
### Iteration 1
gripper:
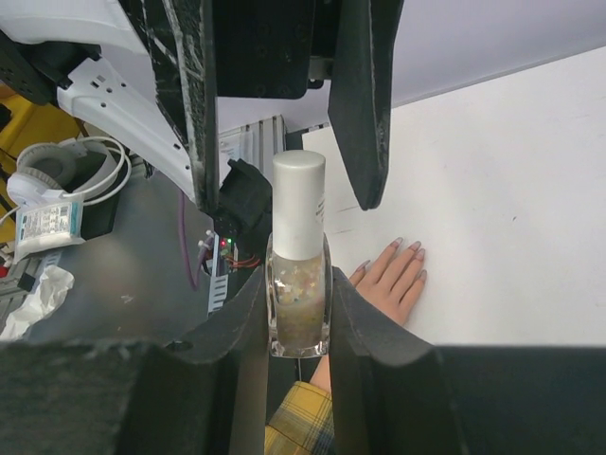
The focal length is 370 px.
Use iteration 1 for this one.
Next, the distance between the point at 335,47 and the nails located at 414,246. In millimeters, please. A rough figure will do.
The distance is about 373 millimeters.


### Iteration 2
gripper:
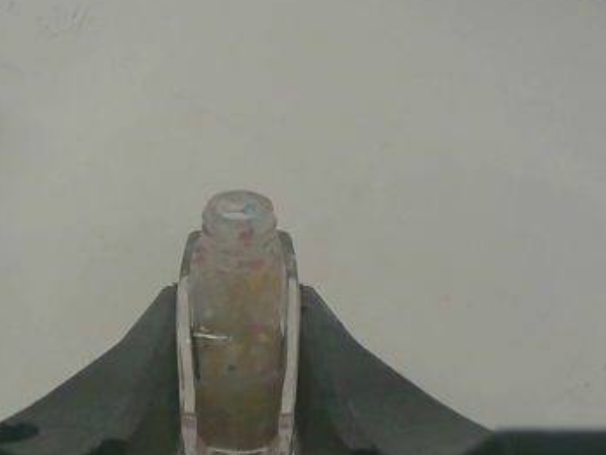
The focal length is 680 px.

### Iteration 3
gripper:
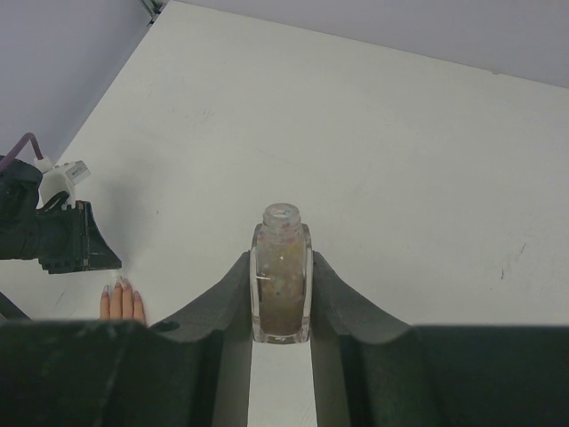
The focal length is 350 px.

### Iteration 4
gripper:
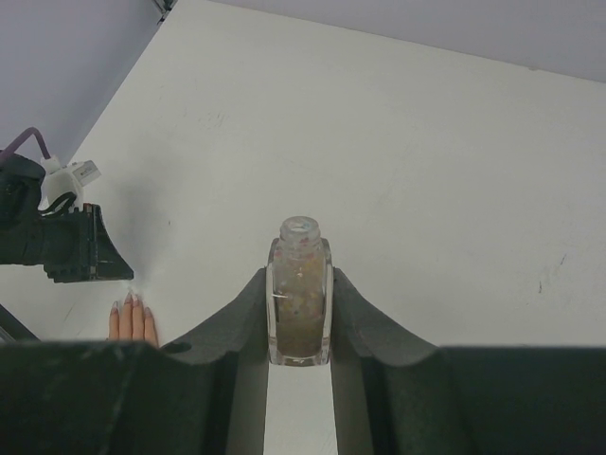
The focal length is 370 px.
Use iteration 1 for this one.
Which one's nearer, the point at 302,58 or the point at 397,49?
It looks like the point at 302,58 is nearer.

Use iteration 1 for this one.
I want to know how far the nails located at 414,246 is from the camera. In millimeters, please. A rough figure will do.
Depth: 487 millimeters.

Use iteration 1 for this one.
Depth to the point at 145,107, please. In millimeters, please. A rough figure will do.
Looks like 419 millimeters.

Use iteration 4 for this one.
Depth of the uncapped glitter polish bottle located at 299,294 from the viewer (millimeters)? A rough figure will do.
Estimated at 113 millimeters.

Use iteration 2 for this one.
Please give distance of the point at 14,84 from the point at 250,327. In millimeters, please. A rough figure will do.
Approximately 584 millimeters.

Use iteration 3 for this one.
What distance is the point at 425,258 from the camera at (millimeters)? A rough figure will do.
It's about 465 millimeters away.

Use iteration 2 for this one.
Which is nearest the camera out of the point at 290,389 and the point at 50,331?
Should be the point at 290,389.

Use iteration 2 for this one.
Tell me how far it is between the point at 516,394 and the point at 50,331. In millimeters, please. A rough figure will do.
Roughly 355 millimeters.

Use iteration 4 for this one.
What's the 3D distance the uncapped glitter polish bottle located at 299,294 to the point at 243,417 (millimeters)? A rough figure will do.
My estimate is 43 millimeters.

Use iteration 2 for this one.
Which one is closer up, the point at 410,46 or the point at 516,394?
The point at 516,394, by the look of it.

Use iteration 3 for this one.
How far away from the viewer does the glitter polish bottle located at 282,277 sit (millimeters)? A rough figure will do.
It's 113 millimeters away.

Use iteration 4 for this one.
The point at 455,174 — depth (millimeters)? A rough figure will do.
The depth is 496 millimeters.

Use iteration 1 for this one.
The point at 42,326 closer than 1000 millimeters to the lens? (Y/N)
Y

